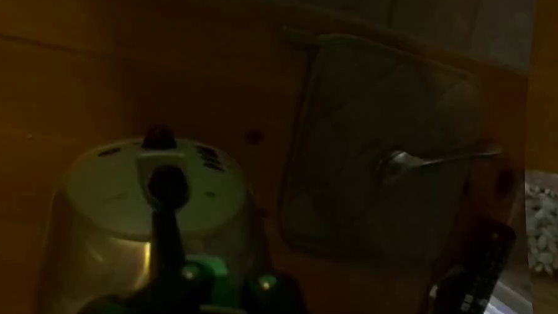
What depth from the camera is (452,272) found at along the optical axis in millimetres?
453

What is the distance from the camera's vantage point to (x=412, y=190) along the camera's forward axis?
42.8 cm

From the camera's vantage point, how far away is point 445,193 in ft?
1.412

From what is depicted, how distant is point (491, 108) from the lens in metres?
0.417

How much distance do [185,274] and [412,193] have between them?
35.0 cm

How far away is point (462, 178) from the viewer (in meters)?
0.427

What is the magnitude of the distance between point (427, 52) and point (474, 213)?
0.530 feet

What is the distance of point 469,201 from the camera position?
43.8cm

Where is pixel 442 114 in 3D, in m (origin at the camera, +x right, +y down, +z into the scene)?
(0.148, -0.039, 0.415)

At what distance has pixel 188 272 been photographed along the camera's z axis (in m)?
0.112

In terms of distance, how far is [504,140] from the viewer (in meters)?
0.424

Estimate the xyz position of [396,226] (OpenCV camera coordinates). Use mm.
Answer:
(112, 66, 437)

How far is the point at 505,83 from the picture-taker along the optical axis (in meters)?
0.412

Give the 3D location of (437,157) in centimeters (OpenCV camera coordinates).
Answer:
(14.4, 0.1, 41.8)
